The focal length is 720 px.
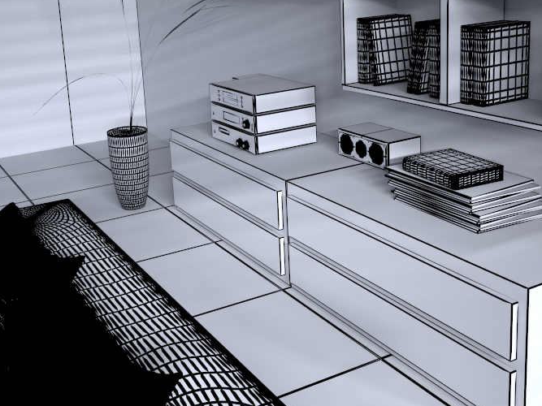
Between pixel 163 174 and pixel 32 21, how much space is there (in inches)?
62.0

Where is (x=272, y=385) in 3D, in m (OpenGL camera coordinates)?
(0.00, -0.57, -2.35)

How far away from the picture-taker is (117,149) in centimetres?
375

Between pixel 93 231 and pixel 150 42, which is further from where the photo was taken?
pixel 150 42

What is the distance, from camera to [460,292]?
2.11 metres

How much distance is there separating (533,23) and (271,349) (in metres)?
1.39

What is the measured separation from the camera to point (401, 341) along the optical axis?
7.86 feet

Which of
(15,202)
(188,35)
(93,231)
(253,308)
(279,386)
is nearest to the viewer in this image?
(93,231)

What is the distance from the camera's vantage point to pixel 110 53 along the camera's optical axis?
529cm

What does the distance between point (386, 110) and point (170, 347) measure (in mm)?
1879

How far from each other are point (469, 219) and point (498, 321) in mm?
379

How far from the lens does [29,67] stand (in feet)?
16.4

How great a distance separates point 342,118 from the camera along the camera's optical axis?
337 centimetres

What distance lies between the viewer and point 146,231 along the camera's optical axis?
3.61m

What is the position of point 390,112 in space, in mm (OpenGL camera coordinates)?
(506, 386, -3070)

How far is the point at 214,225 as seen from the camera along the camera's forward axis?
3467mm

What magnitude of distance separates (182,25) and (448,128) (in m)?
2.43

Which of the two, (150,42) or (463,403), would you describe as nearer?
(463,403)

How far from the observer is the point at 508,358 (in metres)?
2.01

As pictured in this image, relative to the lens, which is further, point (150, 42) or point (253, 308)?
point (150, 42)

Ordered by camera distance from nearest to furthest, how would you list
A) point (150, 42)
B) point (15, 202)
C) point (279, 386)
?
point (279, 386) → point (15, 202) → point (150, 42)

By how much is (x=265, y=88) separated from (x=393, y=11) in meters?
0.69

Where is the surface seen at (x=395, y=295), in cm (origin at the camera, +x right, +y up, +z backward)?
(39, -29, -237)
